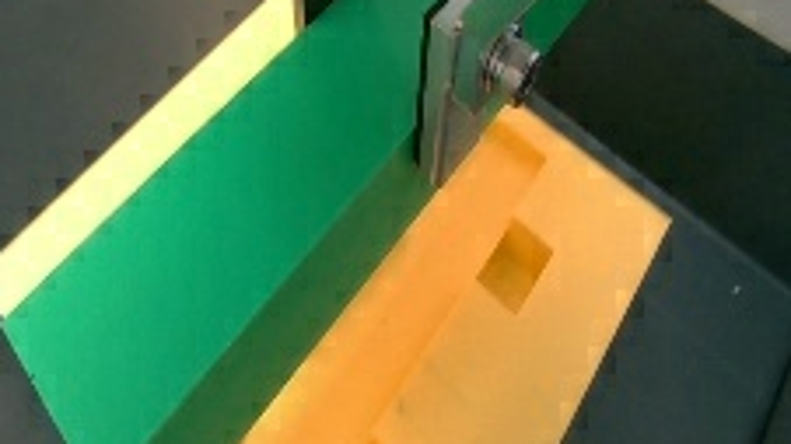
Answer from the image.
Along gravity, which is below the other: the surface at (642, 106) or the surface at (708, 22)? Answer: It's the surface at (642, 106).
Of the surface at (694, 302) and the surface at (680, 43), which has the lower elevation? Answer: It's the surface at (694, 302).
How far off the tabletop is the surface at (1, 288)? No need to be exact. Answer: It's 0.05 m up.
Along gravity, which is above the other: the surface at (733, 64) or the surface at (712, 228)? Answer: The surface at (733, 64) is higher.
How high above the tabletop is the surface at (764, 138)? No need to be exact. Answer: Its height is 0.06 m.
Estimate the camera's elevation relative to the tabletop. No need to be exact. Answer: The camera is at 0.27 m.
